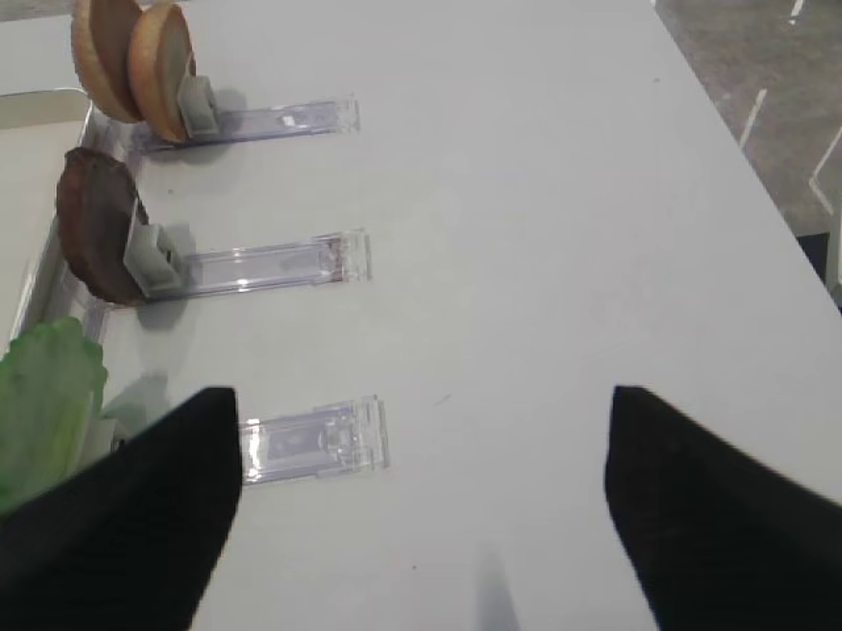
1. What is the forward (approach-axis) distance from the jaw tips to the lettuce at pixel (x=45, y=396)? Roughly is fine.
Approximately 0.12 metres
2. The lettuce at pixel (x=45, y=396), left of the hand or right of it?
Left
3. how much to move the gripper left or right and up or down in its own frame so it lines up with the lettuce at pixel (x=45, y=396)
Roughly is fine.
Left 0.15 metres; down 0.06 metres
